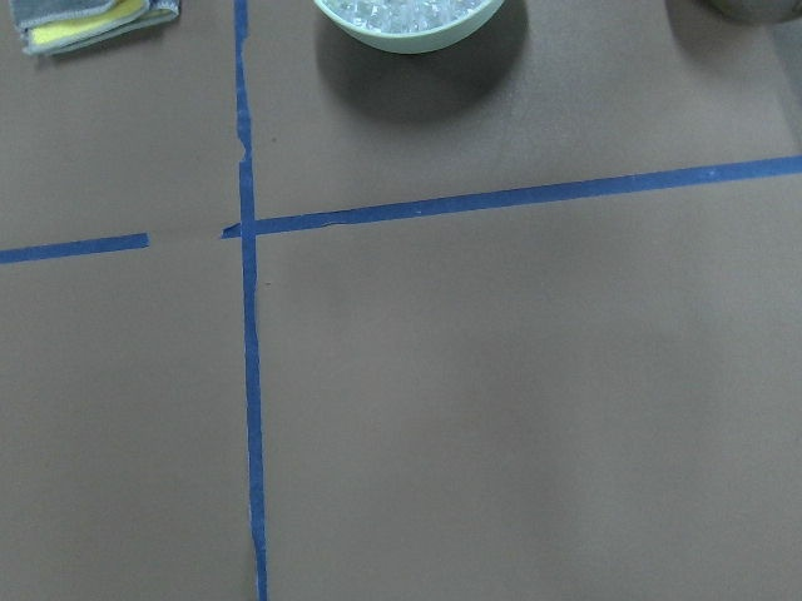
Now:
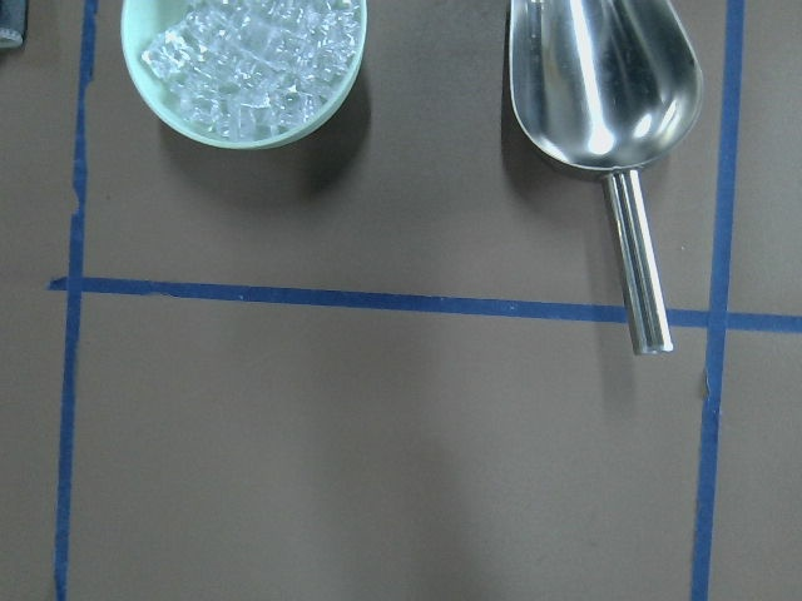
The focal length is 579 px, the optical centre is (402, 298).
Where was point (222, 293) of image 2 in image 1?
[398, 212]
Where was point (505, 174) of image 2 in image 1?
[678, 43]
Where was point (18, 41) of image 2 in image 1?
[175, 12]
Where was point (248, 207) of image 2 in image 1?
[414, 123]
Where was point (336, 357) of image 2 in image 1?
[527, 256]
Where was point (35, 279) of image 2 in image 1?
[209, 230]
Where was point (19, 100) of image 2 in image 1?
[179, 67]
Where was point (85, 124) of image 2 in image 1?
[244, 76]
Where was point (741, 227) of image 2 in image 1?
out of view
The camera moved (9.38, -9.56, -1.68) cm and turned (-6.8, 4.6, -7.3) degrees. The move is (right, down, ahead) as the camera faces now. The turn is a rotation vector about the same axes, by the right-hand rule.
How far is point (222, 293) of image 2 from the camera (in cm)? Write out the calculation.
In image 1: (398, 212)
Lens distortion: small
Corrected for the turn = (398, 212) rotated by (6.8, -4.6, 7.3) degrees = (367, 137)
Disparity in y = 137 - 293 = -156 px
Pixels from centre = 137 - 298 = -161 px
Depth = (focal length * move down - pixels from centre * move ahead) / disparity = (579 * (-9.56) - (-161) * (-1.68)) / (-156) = (-5535.24 - 270.48) / (-156) = -5805.72 / (-156) = 37.2 cm
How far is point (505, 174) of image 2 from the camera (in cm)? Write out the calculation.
In image 1: (678, 43)
Lens distortion: small
Corrected for the turn = (678, 43) rotated by (6.8, -4.6, 7.3) degrees = (671, 4)
Disparity in y = 4 - 174 = -170 px
Pixels from centre = 4 - 298 = -294 px
Depth = (focal length * move down - pixels from centre * move ahead) / disparity = (579 * (-9.56) - (-294) * (-1.68)) / (-170) = (-5535.24 - 493.92) / (-170) = -6029.16 / (-170) = 35.5 cm
